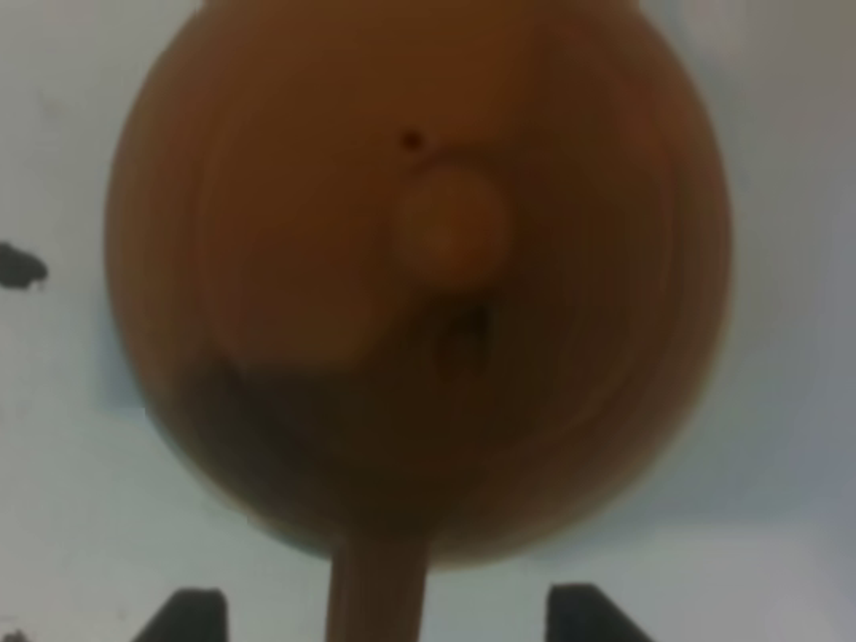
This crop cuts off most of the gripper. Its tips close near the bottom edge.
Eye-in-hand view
In its own frame, the gripper should go toward the brown teapot seen at x=435, y=413 by 0.9 centimeters right and 2.2 centimeters up.
